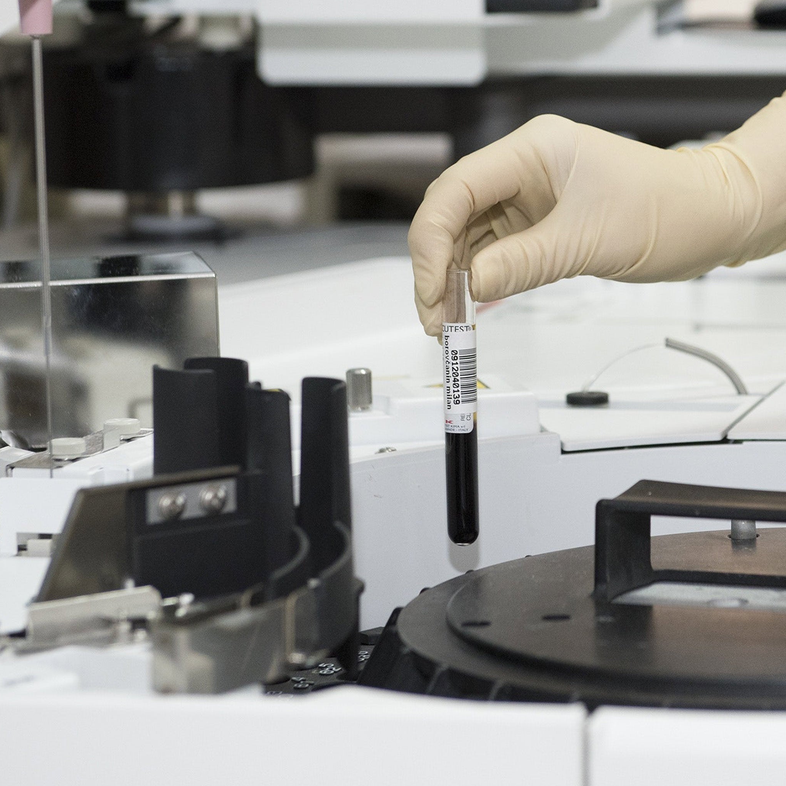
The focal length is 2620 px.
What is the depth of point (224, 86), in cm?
186.6
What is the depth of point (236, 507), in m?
0.839
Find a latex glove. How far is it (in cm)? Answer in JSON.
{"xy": [652, 200], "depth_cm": 113.3}
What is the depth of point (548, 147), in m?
1.109
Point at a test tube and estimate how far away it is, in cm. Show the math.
Location: (462, 408)
Opposite edges: (458, 268), (463, 542)
Size in pixels = sqrt((463 - 458)**2 + (542 - 268)**2) = 274 px
Physical size ~ 10.3 cm
Depth = focal length * physical size / size in pixels = 2620 * 10.3 / 274 = 98.5 cm
